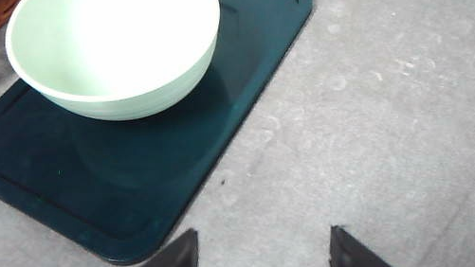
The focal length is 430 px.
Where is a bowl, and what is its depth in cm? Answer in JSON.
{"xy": [112, 36], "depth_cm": 31.8}
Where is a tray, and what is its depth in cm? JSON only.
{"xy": [112, 185], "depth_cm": 27.8}
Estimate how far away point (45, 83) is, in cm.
26.2
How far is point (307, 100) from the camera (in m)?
0.32
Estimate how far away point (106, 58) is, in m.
0.32
